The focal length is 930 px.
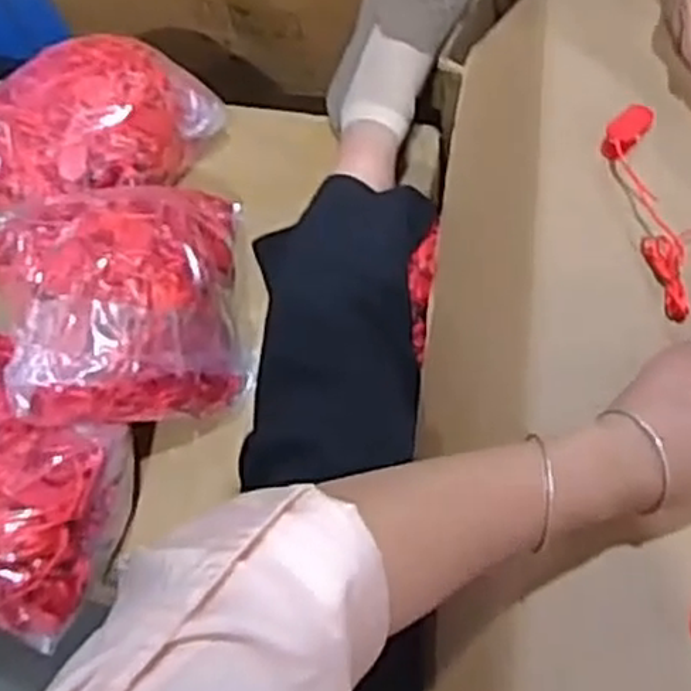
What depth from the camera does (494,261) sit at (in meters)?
0.669

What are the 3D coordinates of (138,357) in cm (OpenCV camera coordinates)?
(-15.2, 0.5, 72.1)

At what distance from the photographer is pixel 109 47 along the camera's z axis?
2.763 ft

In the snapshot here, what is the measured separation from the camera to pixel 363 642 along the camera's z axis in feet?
1.326

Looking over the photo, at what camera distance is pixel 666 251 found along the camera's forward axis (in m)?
0.609

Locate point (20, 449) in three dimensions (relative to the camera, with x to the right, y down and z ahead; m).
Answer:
(-0.235, 0.071, 0.729)

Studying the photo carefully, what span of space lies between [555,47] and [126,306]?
1.242ft

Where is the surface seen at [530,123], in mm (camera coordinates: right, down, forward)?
(141, -169, 680)

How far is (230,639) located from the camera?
35.6 cm

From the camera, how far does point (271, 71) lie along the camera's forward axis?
1092 mm

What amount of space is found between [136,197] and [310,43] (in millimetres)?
374

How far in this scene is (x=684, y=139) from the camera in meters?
0.655

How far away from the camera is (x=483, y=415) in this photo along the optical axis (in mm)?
651

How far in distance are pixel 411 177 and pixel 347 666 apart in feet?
1.924

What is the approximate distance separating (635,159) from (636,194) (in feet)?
0.117

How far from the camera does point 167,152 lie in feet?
2.851
